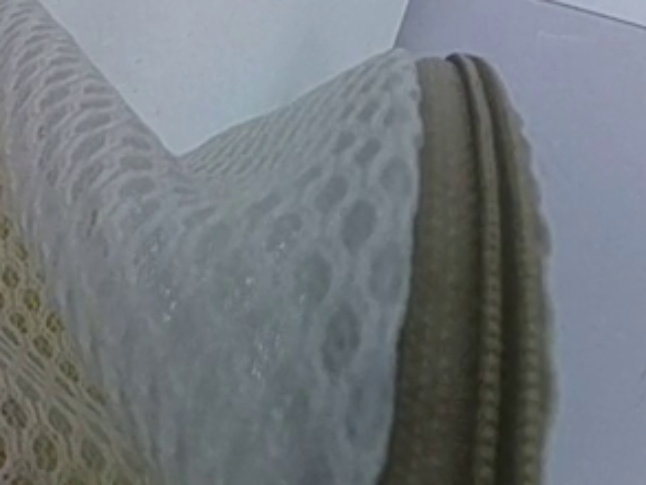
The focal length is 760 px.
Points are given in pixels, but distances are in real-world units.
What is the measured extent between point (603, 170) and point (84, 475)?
2.629ft

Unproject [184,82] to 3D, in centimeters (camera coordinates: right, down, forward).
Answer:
(-8.0, -9.0, 41.9)

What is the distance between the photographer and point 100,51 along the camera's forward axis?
13.02 inches

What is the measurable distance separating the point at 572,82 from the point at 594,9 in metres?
0.107

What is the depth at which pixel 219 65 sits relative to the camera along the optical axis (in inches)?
17.85

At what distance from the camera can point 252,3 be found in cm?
47.0

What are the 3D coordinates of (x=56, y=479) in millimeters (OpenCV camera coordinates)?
(-48, 40, 123)

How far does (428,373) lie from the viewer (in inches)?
3.19

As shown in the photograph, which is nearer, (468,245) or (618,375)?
(468,245)

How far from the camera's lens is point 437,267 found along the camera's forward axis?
87 mm

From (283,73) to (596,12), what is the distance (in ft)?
1.642

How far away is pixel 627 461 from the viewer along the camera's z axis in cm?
75.8

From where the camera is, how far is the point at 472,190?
9.1 centimetres

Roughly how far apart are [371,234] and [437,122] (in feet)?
0.061

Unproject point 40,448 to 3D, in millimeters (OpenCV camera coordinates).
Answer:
(-51, 35, 124)

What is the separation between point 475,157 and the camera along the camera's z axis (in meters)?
0.094

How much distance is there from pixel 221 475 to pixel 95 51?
280 millimetres

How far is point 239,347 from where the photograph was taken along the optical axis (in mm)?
94
